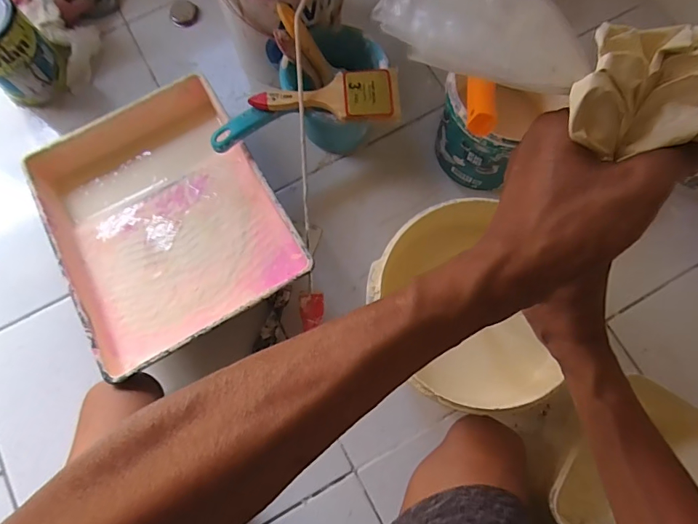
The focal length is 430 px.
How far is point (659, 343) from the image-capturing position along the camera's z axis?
615mm

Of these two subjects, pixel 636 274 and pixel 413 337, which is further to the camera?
pixel 636 274

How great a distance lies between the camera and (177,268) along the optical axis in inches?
22.93

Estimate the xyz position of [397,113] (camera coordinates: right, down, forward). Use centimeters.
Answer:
(6.2, -18.9, 55.0)

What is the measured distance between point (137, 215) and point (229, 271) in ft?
0.57

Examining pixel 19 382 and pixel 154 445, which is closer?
pixel 154 445

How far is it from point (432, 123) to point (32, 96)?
64.3cm

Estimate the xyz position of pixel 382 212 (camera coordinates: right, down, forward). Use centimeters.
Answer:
(5.2, -7.8, 67.6)

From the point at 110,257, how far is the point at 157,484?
517 mm

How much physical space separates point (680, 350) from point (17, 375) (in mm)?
945

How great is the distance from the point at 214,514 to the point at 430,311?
124 mm

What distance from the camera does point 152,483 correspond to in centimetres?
15.9

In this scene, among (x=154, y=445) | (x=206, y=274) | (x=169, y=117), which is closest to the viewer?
(x=154, y=445)

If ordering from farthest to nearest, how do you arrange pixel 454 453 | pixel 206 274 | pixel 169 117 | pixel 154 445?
pixel 169 117, pixel 206 274, pixel 454 453, pixel 154 445

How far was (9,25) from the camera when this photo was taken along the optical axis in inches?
24.09

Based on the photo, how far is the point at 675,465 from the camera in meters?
0.25

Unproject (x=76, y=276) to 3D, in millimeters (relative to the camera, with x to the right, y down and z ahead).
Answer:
(-370, 20, 588)

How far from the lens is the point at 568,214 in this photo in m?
0.18

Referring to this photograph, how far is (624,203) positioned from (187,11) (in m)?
0.81

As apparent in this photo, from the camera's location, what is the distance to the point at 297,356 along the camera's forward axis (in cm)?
18.2

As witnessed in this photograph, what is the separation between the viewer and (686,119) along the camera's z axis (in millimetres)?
179

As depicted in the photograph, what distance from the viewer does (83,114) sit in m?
0.74
